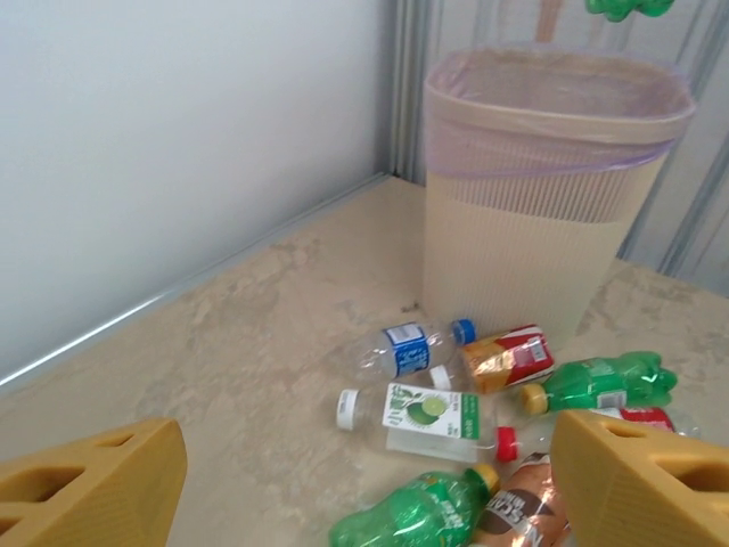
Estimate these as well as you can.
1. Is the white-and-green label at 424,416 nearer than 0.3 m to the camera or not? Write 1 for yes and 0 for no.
0
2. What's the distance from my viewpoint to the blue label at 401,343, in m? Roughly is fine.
0.49 m
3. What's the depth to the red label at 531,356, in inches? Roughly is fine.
19 in
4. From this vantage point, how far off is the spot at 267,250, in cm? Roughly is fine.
73 cm
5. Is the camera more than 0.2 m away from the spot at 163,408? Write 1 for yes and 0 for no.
1
